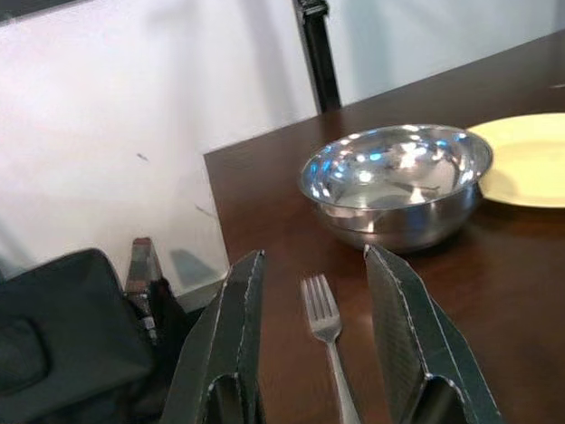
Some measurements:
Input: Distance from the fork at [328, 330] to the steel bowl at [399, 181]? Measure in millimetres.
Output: 166
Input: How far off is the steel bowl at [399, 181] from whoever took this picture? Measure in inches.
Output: 14.1
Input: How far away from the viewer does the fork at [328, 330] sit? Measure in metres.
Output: 0.271
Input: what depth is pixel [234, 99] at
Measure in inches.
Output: 39.7
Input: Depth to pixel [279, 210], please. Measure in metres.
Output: 0.448
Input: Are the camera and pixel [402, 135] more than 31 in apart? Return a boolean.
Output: False
